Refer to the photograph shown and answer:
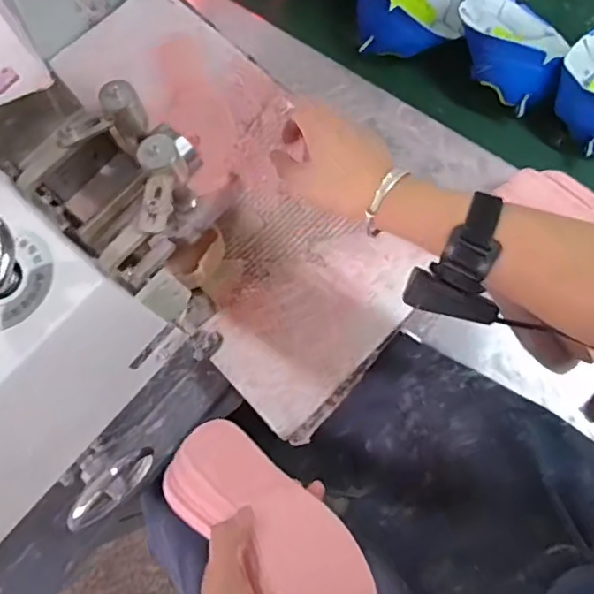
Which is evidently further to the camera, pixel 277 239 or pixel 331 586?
pixel 277 239

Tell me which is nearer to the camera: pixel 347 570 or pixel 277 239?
pixel 347 570

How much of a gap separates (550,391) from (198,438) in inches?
14.34

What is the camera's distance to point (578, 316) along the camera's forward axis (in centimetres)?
39.7

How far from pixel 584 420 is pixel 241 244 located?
40.8 centimetres

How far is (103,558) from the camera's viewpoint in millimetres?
1262

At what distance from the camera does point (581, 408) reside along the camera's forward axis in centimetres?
58.3

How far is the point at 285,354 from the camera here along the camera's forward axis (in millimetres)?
616

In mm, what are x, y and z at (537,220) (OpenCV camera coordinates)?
(176, -58, 400)

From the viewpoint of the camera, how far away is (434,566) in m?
0.490

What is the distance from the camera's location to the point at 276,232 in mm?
652

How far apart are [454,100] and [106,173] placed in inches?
17.51

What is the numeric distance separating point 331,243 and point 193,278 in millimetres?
162

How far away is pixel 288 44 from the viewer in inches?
28.07

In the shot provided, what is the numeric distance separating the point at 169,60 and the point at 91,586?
1.102 meters

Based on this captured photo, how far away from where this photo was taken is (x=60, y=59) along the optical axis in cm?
74.9

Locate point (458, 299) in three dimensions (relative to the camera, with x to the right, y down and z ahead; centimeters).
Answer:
(12.6, -0.2, 43.6)

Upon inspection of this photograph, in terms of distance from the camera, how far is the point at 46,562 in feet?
2.060

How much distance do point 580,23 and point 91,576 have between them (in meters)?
1.357

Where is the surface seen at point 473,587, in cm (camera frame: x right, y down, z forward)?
(13.5, 21.5, 45.3)
